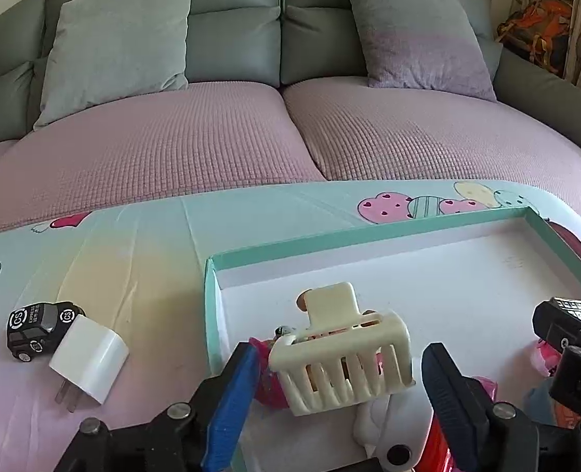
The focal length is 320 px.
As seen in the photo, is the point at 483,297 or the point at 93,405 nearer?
the point at 93,405

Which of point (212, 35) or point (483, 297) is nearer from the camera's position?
point (483, 297)

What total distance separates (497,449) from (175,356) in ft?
0.573

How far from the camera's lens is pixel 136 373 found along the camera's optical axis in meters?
0.166

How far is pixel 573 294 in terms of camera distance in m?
0.194

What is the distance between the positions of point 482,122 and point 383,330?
0.613m

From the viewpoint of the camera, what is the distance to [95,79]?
0.564 m

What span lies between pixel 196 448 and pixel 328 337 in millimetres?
60

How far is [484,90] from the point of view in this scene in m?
0.709

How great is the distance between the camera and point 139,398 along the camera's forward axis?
154 millimetres

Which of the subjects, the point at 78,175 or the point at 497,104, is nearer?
the point at 78,175

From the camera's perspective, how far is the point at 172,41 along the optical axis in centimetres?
61.1

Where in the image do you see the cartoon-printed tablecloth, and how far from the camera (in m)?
(132, 243), 0.252 m

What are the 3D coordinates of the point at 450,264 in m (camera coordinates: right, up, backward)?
(0.125, -0.021, -0.227)

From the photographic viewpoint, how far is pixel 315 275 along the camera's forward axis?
22.0 cm

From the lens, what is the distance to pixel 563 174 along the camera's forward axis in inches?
17.49

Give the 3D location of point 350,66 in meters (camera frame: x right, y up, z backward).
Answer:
(0.143, 0.459, -0.759)

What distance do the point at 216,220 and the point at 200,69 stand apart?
62.4cm
